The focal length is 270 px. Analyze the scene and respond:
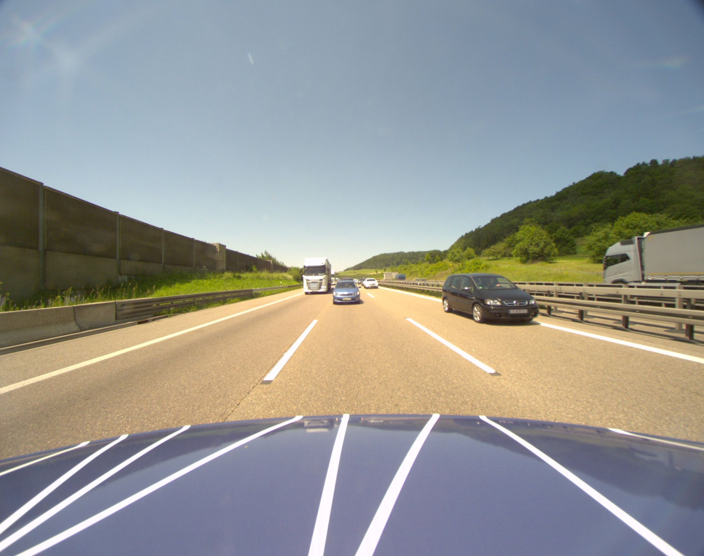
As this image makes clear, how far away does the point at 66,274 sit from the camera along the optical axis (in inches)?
477

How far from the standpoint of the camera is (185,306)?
13.9 meters

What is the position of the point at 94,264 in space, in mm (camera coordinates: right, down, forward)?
(-13723, -684, 13879)

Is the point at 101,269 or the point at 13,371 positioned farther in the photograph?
the point at 101,269

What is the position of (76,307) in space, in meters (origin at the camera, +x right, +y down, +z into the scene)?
(-9.22, 0.98, 8.69)

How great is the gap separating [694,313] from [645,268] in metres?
15.8

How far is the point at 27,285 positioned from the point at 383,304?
16.1m

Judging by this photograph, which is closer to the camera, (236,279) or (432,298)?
(432,298)

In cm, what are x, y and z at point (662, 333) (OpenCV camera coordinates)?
(849, 154, 743)

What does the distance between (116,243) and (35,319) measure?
1092cm

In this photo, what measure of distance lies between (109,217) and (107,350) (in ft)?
41.2

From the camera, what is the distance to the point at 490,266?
63949 millimetres

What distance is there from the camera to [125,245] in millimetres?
16520

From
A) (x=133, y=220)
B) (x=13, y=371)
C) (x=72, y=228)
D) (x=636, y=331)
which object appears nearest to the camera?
(x=13, y=371)

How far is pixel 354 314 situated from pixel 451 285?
4.39 m

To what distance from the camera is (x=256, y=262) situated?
46.4 m

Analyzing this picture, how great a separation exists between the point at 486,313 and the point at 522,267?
5153 cm

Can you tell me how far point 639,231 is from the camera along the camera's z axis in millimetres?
54163

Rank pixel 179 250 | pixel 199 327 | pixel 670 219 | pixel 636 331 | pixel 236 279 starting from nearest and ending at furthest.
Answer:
pixel 636 331 < pixel 199 327 < pixel 179 250 < pixel 236 279 < pixel 670 219

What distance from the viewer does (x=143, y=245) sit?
18.2 metres

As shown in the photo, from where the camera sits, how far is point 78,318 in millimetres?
8172

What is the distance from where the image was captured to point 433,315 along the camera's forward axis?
36.7 ft

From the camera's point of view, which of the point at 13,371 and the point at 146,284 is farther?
the point at 146,284
